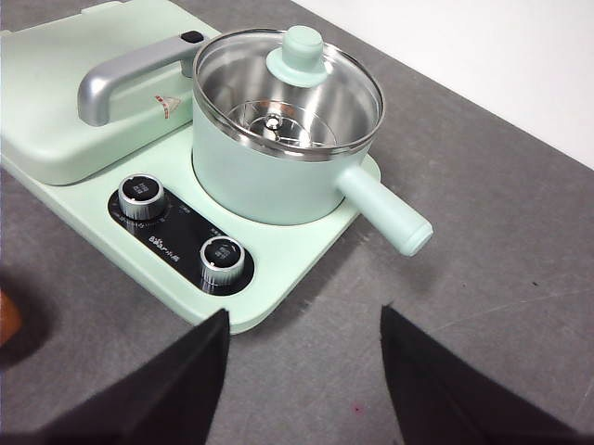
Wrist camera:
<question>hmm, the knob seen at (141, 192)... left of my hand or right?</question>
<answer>Left</answer>
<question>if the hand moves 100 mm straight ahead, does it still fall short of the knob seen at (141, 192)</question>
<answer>Yes</answer>
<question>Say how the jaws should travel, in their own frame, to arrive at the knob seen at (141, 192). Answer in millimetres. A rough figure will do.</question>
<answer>127 mm left; 25 mm down; 209 mm forward</answer>
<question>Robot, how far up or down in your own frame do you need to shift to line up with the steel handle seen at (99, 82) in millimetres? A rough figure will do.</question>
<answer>54 mm up</answer>
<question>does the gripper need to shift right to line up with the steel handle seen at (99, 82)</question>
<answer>No</answer>
